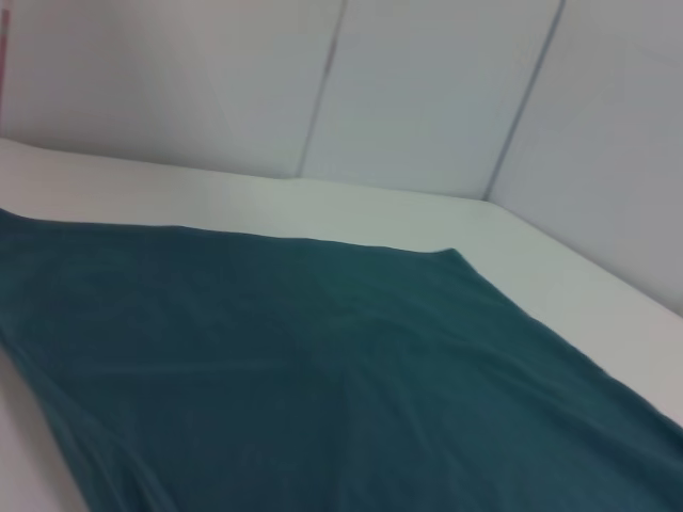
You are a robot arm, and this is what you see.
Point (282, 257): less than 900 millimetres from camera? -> Yes
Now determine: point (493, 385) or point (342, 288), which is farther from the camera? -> Point (342, 288)
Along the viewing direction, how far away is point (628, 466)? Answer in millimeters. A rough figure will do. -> 481 millimetres
